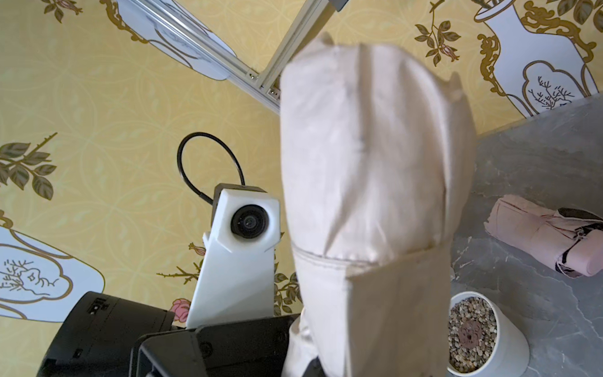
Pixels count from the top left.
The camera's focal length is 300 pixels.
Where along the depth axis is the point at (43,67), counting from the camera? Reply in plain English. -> Measured from the camera, the point at (43,67) is 67.3 centimeters away.
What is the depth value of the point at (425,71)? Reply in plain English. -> Relative to the camera, the point at (425,71) sits at a depth of 6.6 centimeters.
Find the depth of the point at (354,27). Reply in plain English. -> The z-distance from the camera to the point at (354,27) is 53.8 centimeters.
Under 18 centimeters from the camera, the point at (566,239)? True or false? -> false
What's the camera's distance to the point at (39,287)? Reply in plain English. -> Looking through the camera, the point at (39,287) is about 64.4 centimeters away.
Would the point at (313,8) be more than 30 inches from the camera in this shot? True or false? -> false
